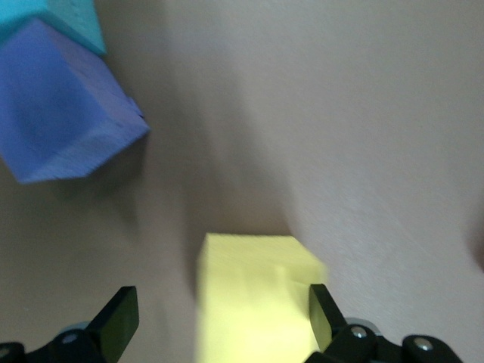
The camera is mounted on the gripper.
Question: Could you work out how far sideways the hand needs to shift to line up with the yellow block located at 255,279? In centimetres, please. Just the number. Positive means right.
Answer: 1.7

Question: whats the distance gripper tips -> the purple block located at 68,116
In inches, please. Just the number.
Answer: 4.8

